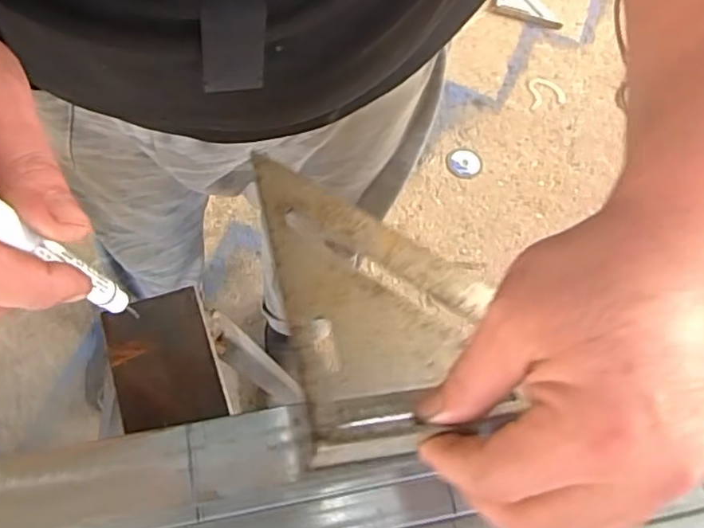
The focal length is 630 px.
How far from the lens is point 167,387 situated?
0.353m

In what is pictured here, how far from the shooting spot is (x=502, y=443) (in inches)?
9.75

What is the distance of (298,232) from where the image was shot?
1.128 feet

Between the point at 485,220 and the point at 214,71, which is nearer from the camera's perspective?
the point at 214,71

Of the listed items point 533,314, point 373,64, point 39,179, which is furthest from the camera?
point 373,64

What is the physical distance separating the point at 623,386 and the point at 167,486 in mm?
208

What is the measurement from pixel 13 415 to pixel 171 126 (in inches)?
35.95

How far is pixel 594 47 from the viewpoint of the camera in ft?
5.462

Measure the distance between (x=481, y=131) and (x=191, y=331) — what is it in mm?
1215

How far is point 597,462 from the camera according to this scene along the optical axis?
229 mm

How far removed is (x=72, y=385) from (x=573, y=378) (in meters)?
1.104

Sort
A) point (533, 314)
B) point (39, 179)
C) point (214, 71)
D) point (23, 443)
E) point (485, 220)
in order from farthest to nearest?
point (485, 220) > point (23, 443) > point (214, 71) > point (533, 314) > point (39, 179)

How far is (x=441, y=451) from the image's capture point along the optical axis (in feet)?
0.898

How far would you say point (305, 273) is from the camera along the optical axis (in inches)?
12.99

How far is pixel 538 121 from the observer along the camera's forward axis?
152.8cm

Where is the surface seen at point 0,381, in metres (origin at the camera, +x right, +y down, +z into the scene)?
(-0.652, 0.216, 1.124)

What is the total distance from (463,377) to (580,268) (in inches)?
2.66

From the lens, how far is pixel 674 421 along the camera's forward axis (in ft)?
0.747

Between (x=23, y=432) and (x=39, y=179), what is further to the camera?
(x=23, y=432)

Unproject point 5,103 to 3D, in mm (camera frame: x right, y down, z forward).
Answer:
(-129, -59, 217)

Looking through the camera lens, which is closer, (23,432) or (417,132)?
(417,132)

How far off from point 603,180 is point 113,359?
1.363 m

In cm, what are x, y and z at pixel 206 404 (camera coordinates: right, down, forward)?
(-8.2, 7.7, 35.1)
